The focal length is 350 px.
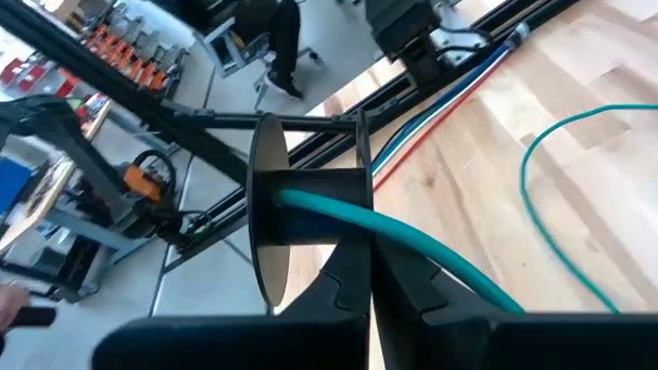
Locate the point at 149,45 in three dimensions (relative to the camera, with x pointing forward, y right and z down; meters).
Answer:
(4.380, -2.267, -1.767)

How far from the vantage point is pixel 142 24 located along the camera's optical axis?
442.5 centimetres

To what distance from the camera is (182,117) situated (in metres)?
0.533

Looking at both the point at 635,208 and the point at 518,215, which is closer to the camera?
the point at 635,208

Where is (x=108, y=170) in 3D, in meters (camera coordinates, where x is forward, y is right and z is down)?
(0.662, -0.419, -0.027)

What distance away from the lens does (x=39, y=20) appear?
0.419 metres

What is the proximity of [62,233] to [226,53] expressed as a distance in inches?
99.69

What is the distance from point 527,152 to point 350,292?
1.344 ft

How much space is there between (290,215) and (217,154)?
1.675 ft

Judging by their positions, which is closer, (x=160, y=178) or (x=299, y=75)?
(x=299, y=75)

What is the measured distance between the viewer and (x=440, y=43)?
1.722 feet

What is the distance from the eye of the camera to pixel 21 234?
2.278 m

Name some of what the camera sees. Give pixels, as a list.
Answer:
- cord (431,246)

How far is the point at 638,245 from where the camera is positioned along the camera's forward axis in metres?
0.292

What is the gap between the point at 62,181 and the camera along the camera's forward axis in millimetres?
2349

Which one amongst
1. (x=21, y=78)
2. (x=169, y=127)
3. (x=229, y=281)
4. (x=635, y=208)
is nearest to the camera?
(x=635, y=208)

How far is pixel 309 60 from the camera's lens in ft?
8.933

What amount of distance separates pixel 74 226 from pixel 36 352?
4.291ft
